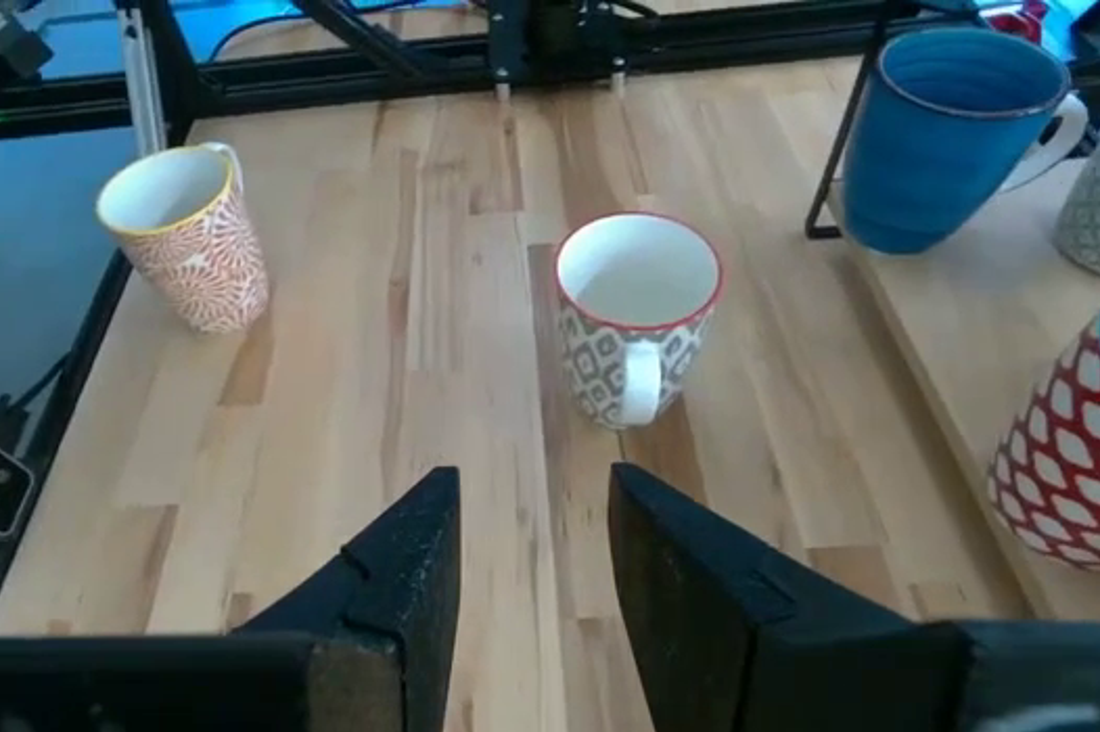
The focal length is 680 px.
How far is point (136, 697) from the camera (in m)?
0.035
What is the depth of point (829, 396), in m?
0.409
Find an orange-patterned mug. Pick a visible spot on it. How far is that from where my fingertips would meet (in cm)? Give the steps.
Where the fingertips would meet: at (538, 493), depth ≈ 10.9 cm
Orange-patterned mug: at (182, 235), depth ≈ 40.7 cm
Ahead = object depth - fingertip depth = 40.7 - 10.9 = 29.8 cm
Right of the fingertips ≈ -18.4 cm
Down from the fingertips ≈ -10.4 cm
Straight-line distance = √(ahead² + right² + down²) = √(29.8² + (-18.4)² + (-10.4)²) = 36.5 cm
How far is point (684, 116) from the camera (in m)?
0.593
